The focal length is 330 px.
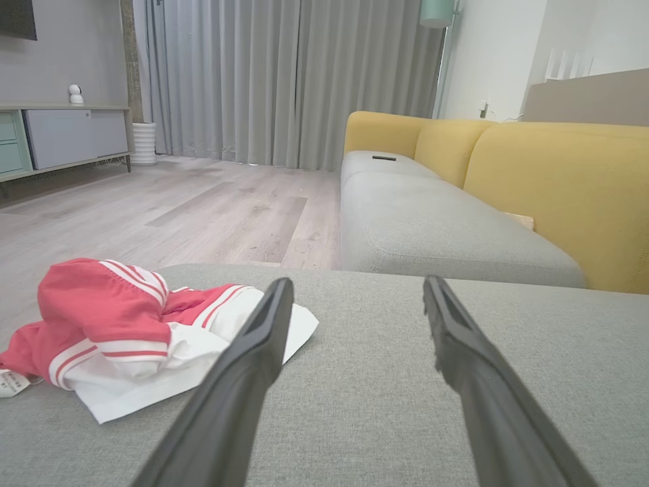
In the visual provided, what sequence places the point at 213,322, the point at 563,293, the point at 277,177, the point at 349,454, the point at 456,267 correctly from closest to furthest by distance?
the point at 349,454, the point at 213,322, the point at 563,293, the point at 456,267, the point at 277,177

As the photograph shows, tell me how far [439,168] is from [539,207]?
1.14 m

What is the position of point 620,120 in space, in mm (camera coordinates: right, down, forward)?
(1066, -448, 1082)

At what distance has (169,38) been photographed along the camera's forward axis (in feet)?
11.50

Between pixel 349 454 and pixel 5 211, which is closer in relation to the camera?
pixel 349 454

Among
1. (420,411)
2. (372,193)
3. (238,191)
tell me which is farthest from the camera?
(238,191)

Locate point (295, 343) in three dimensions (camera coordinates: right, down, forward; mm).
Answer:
(-28, 98, 323)

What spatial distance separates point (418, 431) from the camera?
0.806 feet

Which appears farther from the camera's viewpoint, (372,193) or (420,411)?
(372,193)

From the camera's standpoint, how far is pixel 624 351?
0.34 m

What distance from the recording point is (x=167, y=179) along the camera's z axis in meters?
2.74

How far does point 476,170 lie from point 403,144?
1424 mm

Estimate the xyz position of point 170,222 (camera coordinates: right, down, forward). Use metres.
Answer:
(-0.797, -0.105, 1.791)

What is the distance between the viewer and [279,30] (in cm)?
344.8

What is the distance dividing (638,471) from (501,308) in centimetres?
22.8

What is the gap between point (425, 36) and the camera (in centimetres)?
339.9

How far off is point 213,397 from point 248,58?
405.7 centimetres

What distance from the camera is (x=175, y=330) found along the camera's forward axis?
0.976 ft

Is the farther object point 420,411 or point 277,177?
point 277,177

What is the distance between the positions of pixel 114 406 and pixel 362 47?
3912 mm

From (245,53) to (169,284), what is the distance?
3.71 metres

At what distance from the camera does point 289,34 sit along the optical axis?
345.5 cm

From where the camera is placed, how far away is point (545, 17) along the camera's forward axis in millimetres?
1605
